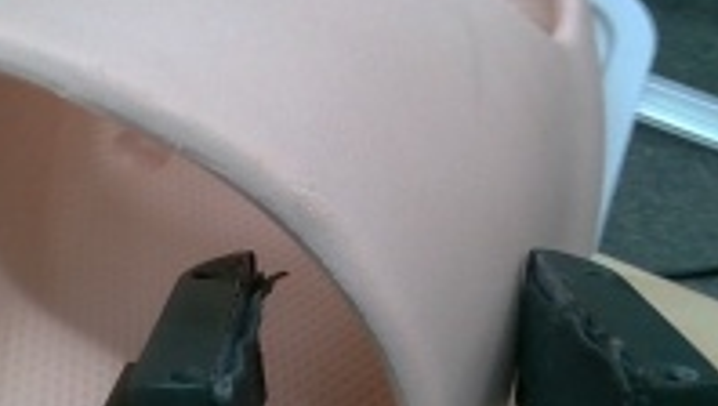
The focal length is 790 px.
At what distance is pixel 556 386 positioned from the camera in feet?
0.290

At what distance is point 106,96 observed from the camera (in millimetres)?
80

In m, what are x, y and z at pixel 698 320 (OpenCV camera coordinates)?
(0.144, 0.051, 0.339)

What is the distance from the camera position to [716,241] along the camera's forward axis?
1129mm

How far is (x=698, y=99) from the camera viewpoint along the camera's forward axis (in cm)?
123.4

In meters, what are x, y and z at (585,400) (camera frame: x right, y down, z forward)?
(0.023, 0.020, 0.081)

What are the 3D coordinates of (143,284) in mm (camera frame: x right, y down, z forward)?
(-44, 17, 159)

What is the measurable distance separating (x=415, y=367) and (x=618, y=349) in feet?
0.067

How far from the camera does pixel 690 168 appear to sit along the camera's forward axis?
1188 mm

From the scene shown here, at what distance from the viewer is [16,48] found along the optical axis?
0.082 m

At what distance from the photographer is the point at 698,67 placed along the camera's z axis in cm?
126.9

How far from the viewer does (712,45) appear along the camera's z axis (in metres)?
1.293

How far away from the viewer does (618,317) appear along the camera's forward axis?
8.4 centimetres
